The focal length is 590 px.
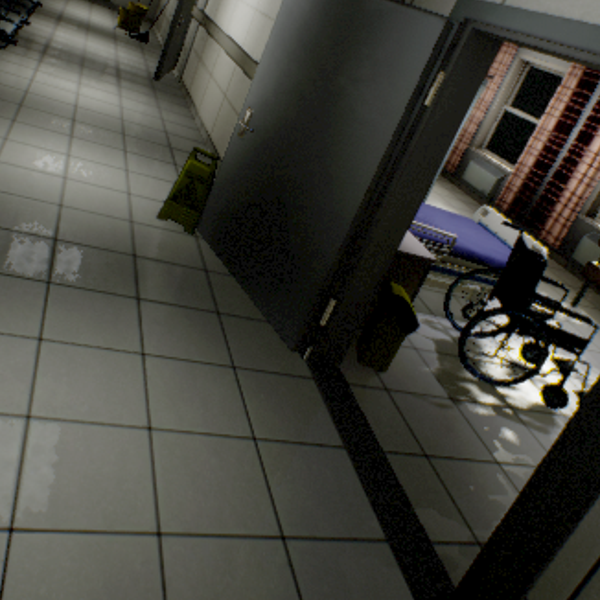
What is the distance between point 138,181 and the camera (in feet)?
16.1

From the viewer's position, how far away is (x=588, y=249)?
7738 mm

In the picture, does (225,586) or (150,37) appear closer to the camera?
(225,586)

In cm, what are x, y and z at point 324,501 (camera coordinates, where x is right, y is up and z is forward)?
(10, -84, 277)

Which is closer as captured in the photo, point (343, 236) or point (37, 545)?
point (37, 545)

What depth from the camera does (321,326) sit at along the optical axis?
11.6 feet

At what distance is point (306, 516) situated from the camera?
266cm

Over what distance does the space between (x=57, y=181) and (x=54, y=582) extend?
3086 mm

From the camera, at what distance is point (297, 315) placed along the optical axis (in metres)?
3.55

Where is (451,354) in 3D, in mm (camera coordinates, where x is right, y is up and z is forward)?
(1101, -349, 4515)

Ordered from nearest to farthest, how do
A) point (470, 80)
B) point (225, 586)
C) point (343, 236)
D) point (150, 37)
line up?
point (225, 586), point (470, 80), point (343, 236), point (150, 37)

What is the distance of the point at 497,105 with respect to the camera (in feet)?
31.8

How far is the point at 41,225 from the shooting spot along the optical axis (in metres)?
3.68

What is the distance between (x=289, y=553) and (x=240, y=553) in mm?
208

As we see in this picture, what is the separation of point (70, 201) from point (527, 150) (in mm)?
7051

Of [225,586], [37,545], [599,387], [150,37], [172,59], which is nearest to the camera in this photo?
[599,387]

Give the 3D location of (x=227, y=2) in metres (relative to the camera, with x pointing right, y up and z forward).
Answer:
(-0.96, 3.91, 7.12)

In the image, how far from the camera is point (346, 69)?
3.22 metres

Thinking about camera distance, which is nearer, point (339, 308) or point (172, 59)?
point (339, 308)

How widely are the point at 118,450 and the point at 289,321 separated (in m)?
1.37

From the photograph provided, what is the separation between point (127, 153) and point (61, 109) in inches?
40.5

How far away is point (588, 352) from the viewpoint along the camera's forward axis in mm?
5708

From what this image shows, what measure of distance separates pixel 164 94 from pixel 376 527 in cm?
677
